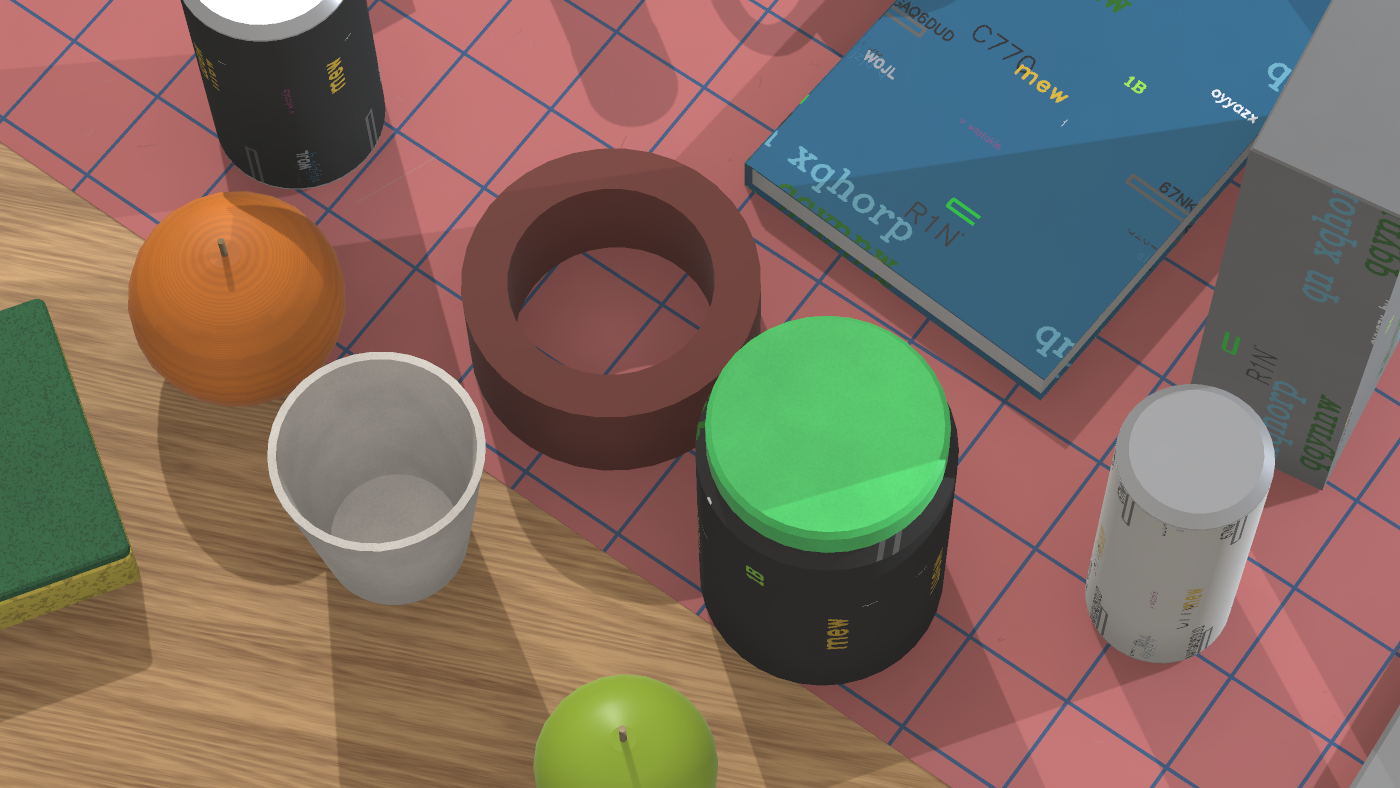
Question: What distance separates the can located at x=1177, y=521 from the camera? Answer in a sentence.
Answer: That's 1.23 m.

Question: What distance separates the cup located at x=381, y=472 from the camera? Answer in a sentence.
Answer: That's 1.38 m.

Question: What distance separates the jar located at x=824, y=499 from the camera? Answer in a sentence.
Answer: That's 1.23 m.

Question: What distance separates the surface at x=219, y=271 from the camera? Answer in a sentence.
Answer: That's 1.34 m.

